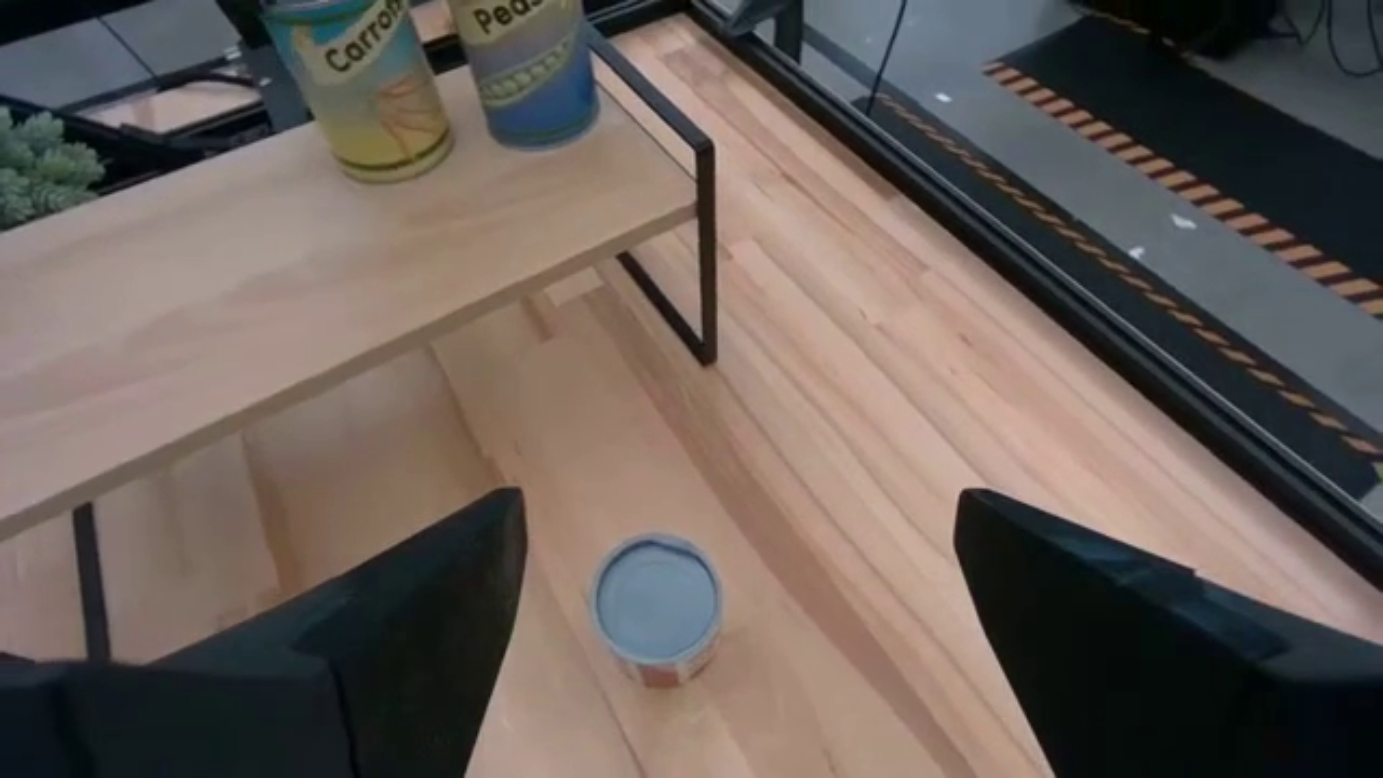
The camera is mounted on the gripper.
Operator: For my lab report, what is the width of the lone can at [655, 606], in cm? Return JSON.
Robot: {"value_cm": 6.4}
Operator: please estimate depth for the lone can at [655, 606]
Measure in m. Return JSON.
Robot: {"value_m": 0.343}
